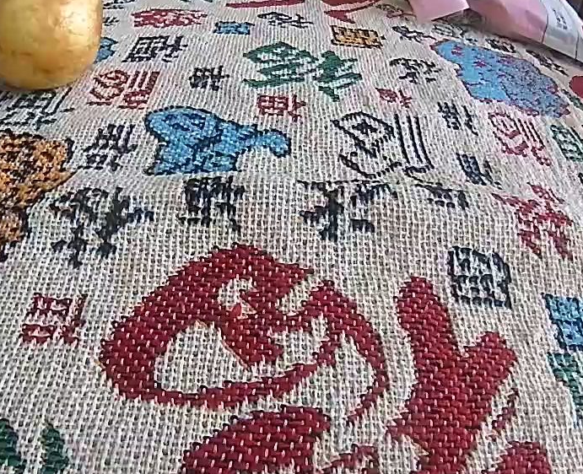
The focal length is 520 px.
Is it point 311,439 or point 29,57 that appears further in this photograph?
point 29,57

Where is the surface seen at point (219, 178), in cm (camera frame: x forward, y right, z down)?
(17.0, -2.3, -1.9)

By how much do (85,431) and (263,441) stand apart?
42mm

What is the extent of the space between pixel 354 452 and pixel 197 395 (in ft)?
0.13

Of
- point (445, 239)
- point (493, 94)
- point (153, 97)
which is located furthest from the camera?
point (493, 94)

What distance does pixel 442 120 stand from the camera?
238mm

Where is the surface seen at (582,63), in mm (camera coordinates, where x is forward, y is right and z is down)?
(375, 250, -155)

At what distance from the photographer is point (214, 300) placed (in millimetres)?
143

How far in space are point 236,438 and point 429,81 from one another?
224mm

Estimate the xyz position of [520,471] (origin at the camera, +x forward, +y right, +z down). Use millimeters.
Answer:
(116, 62, 56)

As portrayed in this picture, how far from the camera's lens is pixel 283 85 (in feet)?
0.80

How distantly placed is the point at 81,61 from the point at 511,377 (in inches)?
8.21

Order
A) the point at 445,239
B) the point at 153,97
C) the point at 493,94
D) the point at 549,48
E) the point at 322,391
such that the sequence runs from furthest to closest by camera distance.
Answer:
the point at 549,48 > the point at 493,94 > the point at 153,97 > the point at 445,239 > the point at 322,391

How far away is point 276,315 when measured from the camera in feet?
0.47

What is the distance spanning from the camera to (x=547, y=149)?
0.24 meters

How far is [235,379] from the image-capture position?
12.5 centimetres

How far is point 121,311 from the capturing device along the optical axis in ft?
0.44

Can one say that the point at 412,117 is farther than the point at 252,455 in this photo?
Yes

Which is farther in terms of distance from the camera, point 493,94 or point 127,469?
point 493,94

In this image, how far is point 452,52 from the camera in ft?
1.03

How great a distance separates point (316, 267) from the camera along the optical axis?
0.514ft

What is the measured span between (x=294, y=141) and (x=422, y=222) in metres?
0.07

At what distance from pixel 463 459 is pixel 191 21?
0.28 m
